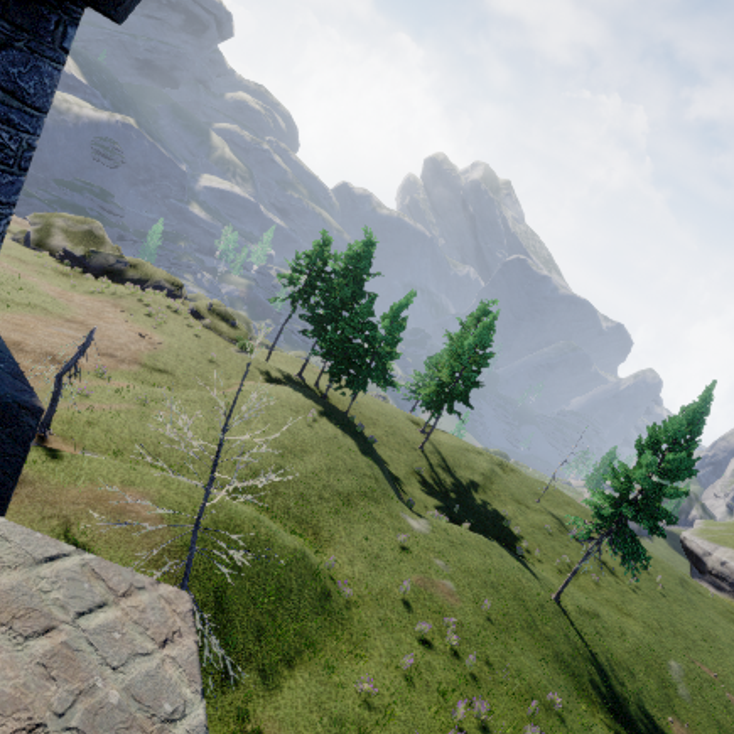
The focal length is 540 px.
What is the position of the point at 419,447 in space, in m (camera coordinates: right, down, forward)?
(4.72, 6.89, 45.78)

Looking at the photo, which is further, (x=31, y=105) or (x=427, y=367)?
(x=427, y=367)

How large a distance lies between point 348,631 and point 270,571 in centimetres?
376

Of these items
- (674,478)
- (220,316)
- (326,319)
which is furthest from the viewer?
(220,316)

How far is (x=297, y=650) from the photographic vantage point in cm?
1796

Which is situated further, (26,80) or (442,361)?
(442,361)

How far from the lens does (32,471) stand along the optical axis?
17920mm

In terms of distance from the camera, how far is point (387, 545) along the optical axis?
2660 cm

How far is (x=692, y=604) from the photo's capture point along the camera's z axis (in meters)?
41.1

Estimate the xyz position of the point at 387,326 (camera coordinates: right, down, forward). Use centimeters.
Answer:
(170, -291, 3891)

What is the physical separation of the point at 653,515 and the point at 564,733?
12475mm

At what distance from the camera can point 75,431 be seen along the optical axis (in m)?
23.1

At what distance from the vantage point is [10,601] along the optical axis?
2322 mm

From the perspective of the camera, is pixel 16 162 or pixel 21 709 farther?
pixel 16 162

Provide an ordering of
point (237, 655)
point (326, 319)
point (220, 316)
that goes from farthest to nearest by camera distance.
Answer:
point (220, 316), point (326, 319), point (237, 655)

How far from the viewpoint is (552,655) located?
26.1 meters

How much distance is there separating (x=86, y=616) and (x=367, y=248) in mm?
42369

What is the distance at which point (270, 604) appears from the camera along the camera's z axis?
18517 millimetres

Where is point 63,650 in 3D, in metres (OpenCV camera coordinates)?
(-1.18, 1.12, 2.32)

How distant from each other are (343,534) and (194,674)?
951 inches

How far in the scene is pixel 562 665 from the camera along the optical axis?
26033mm

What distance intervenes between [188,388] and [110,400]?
16.9ft

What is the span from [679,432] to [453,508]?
16.9 metres
